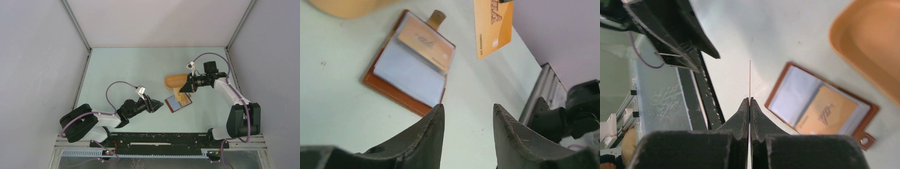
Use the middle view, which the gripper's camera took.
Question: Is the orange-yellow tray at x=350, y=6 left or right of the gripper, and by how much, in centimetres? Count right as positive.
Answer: -13.2

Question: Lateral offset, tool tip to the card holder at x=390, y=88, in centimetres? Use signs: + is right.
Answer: -9.4

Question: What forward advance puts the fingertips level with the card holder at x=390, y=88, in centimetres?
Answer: 7.5

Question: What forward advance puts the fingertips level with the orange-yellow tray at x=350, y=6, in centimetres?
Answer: 13.3

